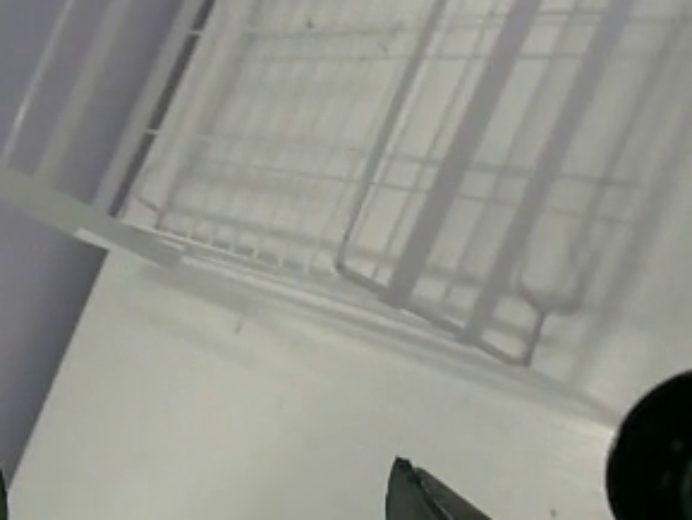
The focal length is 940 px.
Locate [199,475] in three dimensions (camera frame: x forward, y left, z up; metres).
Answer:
(0.608, 0.097, -0.143)

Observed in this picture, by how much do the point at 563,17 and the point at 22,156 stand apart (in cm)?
44.8

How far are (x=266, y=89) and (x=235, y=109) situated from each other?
3.5 cm

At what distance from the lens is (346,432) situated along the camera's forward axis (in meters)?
0.537

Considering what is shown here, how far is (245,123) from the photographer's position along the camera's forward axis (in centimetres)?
73.3

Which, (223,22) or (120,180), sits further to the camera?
(223,22)

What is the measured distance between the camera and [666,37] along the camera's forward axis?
1.634 feet

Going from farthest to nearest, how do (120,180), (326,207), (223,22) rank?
(223,22), (120,180), (326,207)

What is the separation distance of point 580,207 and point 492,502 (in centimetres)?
15.3

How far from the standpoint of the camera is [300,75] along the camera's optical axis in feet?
2.322

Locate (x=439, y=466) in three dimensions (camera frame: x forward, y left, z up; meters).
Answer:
(0.484, -0.047, -0.106)

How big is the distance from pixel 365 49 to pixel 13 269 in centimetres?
36.1

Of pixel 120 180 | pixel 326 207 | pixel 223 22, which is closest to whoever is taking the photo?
pixel 326 207

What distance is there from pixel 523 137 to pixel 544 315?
0.110 meters

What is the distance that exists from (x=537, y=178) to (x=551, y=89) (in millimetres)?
79

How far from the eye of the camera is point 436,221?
1.373 ft

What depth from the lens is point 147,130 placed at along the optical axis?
77.3cm

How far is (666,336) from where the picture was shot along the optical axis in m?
0.432

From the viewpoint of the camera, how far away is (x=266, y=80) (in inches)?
29.01

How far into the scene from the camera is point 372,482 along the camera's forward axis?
0.509m

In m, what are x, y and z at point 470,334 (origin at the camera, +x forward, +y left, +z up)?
(0.445, -0.057, -0.035)
